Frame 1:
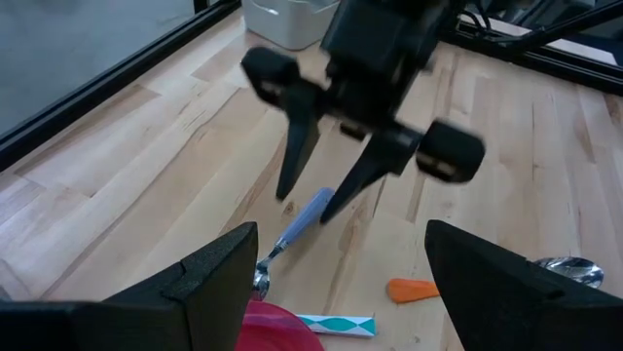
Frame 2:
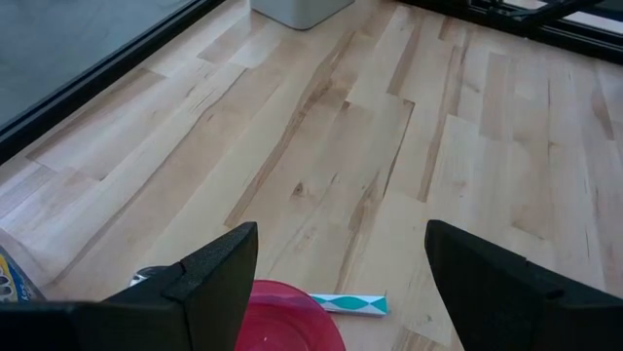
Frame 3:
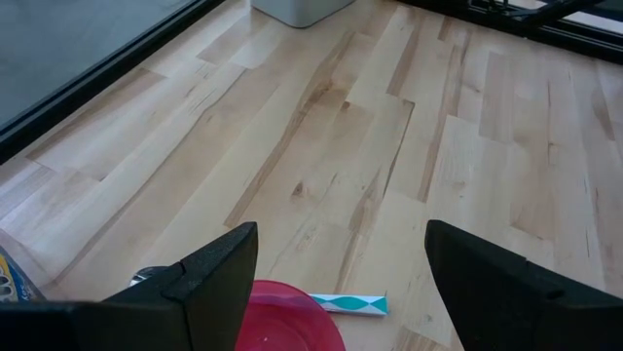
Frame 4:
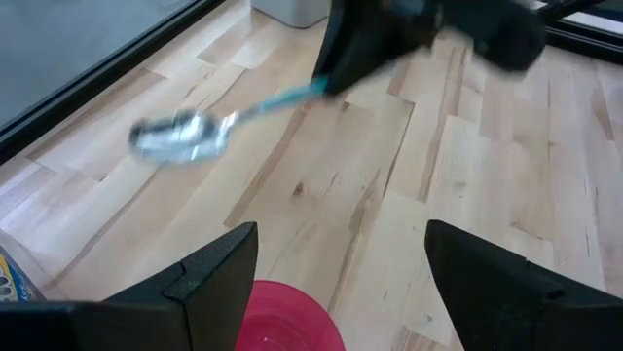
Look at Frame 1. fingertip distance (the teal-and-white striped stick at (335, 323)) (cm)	17.4
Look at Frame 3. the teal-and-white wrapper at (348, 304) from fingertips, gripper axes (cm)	right: 1.7, down: 12.6, forward: 10.7
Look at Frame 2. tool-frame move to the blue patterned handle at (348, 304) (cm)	right: 1.7, down: 12.6, forward: 10.7
